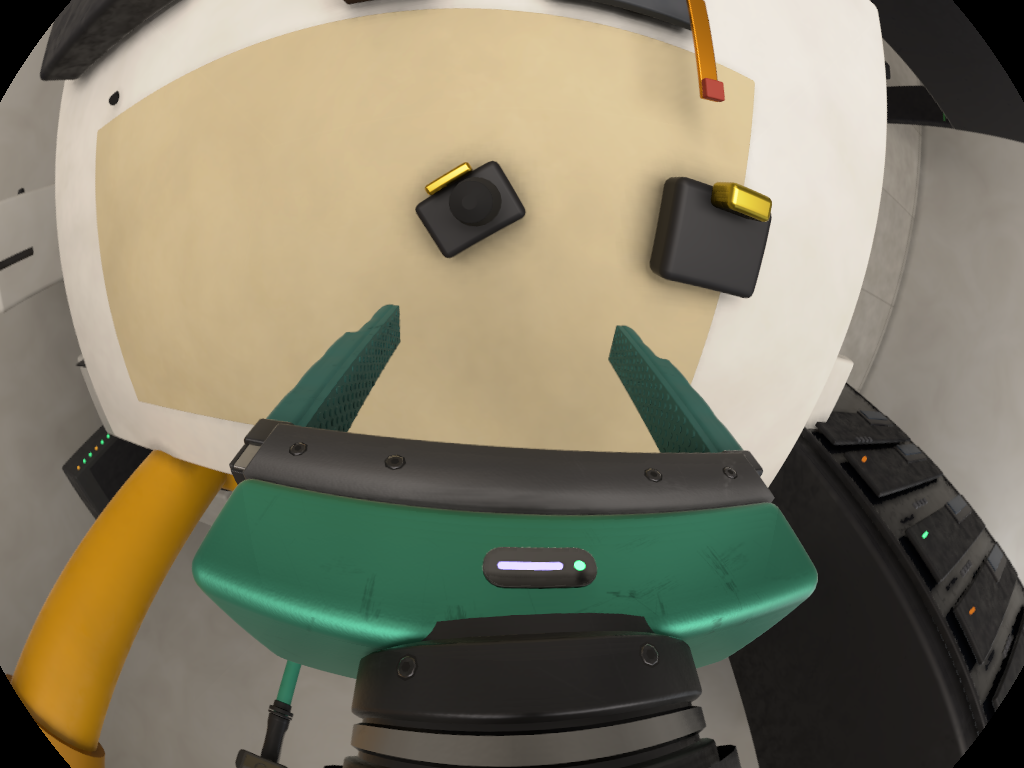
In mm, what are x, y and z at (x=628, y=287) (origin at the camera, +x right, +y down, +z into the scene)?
(141, -117, 401)

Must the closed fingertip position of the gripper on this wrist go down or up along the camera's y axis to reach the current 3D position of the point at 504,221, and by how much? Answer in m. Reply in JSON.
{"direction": "up", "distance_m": 0.134}

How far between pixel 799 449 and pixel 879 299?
1.68m

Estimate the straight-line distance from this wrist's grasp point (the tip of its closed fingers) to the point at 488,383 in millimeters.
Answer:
262

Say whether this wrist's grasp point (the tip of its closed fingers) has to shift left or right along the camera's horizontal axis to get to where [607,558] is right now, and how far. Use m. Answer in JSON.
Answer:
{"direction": "right", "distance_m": 0.019}

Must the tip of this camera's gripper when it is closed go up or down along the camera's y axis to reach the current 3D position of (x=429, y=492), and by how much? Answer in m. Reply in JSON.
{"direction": "down", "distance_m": 0.052}

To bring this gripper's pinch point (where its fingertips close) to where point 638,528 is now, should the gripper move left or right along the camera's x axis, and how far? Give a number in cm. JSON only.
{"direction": "right", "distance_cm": 2.7}

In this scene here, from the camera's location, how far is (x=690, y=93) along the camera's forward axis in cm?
27.4

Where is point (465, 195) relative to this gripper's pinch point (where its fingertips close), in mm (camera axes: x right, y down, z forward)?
(-33, -114, 37)

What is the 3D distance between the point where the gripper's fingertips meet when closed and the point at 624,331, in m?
0.07

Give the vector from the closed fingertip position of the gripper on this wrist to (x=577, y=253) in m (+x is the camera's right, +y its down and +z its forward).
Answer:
(0.078, -0.119, 0.175)

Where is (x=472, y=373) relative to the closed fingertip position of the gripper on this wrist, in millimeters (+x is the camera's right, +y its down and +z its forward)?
(-49, 17, 251)

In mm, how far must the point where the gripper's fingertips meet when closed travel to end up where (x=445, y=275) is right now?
222

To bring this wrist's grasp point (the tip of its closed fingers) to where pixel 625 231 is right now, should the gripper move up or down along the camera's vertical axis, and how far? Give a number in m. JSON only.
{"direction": "up", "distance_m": 0.145}

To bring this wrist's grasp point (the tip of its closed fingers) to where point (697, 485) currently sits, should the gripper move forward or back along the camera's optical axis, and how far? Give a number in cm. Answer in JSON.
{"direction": "back", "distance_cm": 13.2}

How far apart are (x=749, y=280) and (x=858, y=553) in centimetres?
63.5

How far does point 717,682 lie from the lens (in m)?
1.27

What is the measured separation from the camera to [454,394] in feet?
1.55

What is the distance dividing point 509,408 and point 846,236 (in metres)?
0.62

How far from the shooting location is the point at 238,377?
0.45 m
